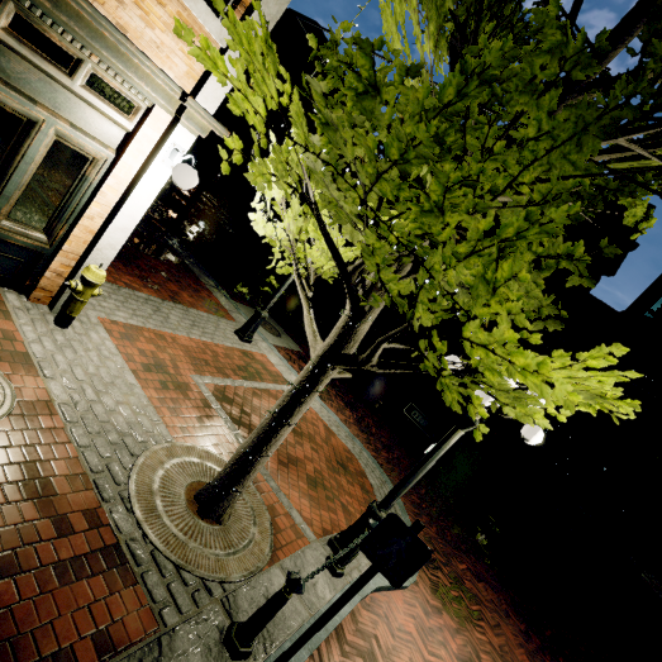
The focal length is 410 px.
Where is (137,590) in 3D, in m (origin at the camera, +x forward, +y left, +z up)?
(3.29, 1.60, -2.14)

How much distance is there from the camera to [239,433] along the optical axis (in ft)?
20.7

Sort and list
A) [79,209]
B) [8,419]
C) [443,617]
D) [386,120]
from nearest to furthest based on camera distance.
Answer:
1. [386,120]
2. [8,419]
3. [79,209]
4. [443,617]

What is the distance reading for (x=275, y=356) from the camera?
10.6 metres

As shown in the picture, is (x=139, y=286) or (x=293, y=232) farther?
(x=139, y=286)

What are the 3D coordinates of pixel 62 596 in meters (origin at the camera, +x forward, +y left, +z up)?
(2.89, 1.95, -1.93)

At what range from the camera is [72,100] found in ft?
14.8

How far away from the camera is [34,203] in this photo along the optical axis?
4961mm

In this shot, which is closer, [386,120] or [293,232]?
[386,120]

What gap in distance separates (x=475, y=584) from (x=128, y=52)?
10208 millimetres

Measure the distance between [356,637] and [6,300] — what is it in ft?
19.5

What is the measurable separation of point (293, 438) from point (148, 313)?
3.57m

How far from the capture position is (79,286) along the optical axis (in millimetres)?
5208

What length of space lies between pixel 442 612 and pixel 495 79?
23.9 feet

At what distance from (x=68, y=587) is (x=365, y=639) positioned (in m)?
3.44

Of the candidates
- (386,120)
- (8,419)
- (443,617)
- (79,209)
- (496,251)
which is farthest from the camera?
(443,617)

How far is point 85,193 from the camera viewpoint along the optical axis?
16.8 ft

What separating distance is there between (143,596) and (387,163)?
12.3ft

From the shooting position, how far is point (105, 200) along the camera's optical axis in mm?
5209

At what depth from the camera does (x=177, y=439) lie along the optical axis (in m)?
5.20

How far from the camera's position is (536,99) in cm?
258

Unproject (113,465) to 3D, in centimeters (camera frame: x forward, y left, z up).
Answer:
(414, 224, -138)

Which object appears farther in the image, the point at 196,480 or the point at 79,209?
the point at 79,209
